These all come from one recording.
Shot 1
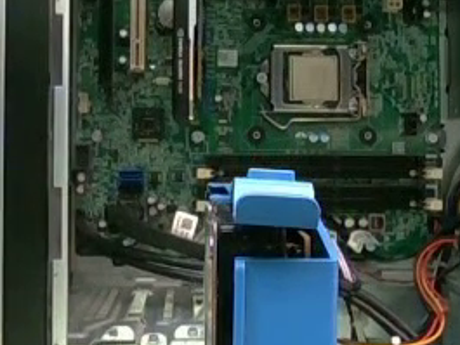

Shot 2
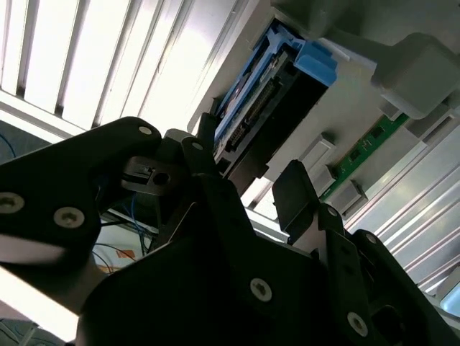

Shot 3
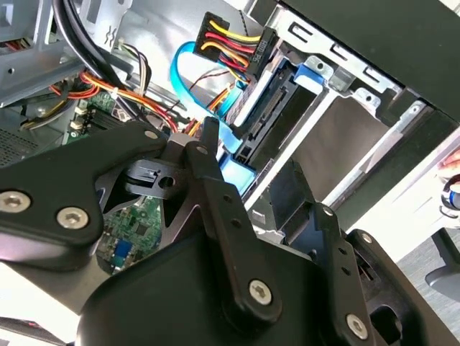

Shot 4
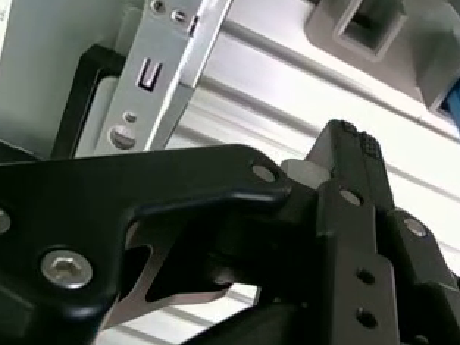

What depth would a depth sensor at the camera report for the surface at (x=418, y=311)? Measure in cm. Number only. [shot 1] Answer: 47.0
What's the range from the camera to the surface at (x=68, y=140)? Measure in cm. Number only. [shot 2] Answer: 8.4
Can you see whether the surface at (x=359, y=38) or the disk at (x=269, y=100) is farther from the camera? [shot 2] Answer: surface at (x=359, y=38)
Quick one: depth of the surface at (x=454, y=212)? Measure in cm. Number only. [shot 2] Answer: 33.3
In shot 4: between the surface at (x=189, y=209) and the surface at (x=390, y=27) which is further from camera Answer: surface at (x=390, y=27)
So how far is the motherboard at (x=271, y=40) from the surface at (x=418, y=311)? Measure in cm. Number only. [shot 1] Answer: 20.8
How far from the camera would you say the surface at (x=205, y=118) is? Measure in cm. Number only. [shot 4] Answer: 39.5
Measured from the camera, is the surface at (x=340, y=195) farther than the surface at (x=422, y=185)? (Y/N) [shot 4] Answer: N
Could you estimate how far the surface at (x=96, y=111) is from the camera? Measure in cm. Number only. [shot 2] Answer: 29.7
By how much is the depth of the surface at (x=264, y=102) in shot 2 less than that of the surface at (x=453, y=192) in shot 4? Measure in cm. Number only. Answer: 27.2
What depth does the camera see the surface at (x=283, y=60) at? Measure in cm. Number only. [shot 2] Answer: 11.7
